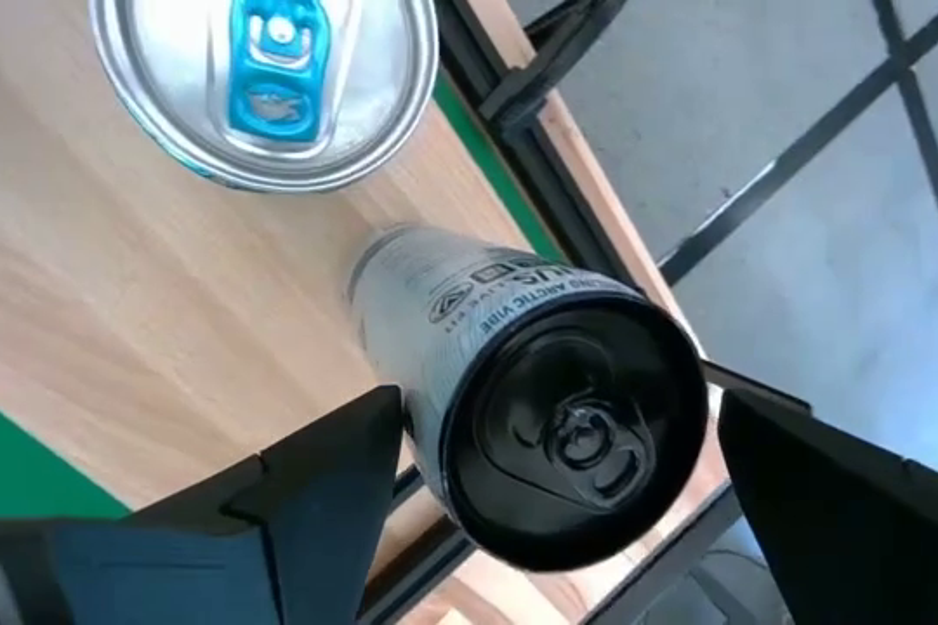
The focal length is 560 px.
Operator: To grab the blue-and-silver can at (273, 87), should the operator jog the gripper to the left or right, as seen in the camera image?
Robot: left
Operator: Which way should the camera turn, left or right, for the blue-and-silver can at (273, 87) to still be visible after whatever is at the centre of the current view has left the frame?
Robot: left
Operator: If the arm drove the camera straight at either of the blue-and-silver can at (273, 87) or the black-topped can at (544, 365) at the same speed, which would leave less time to stop before impact?
Robot: the black-topped can
